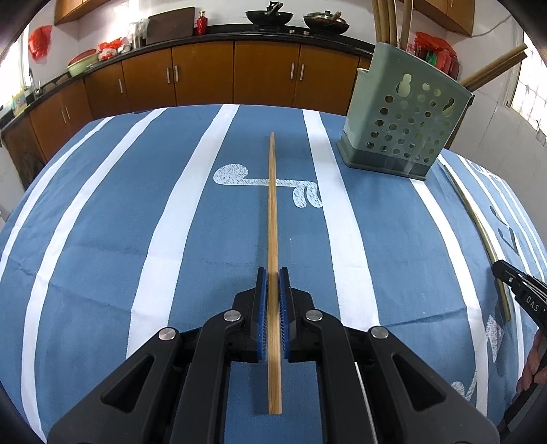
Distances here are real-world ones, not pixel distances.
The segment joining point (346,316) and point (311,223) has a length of 0.07 m.
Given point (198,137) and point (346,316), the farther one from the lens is point (198,137).
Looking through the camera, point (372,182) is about 0.21 m away.
